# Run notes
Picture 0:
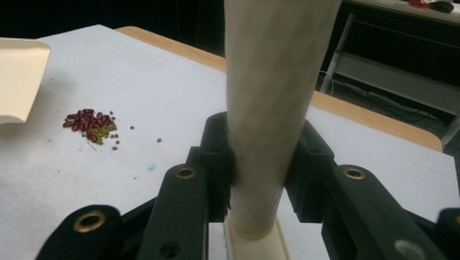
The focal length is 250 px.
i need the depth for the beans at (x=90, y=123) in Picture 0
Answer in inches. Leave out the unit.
13.8
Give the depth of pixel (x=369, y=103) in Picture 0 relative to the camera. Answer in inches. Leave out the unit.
70.3
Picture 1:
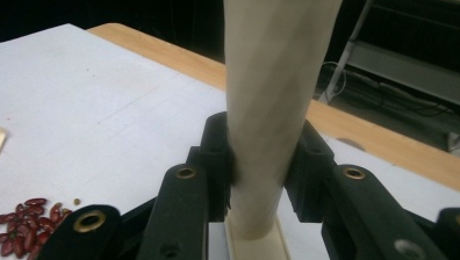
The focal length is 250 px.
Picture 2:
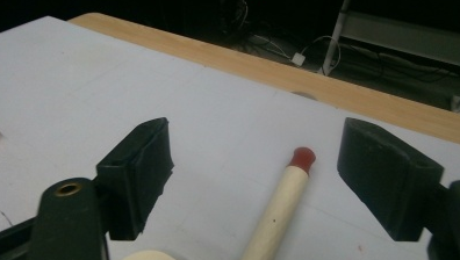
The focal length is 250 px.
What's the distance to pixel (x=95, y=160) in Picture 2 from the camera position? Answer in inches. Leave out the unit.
10.3
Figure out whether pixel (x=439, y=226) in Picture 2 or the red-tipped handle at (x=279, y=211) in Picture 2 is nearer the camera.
pixel (x=439, y=226) in Picture 2
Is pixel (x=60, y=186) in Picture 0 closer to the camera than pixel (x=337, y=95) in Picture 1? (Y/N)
Y
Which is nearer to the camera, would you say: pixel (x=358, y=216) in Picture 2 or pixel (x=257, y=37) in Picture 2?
pixel (x=358, y=216) in Picture 2
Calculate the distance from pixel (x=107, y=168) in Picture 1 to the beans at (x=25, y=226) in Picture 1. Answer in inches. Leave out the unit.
3.0
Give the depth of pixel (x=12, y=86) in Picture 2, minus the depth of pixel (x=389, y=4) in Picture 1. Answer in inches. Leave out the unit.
-33.6
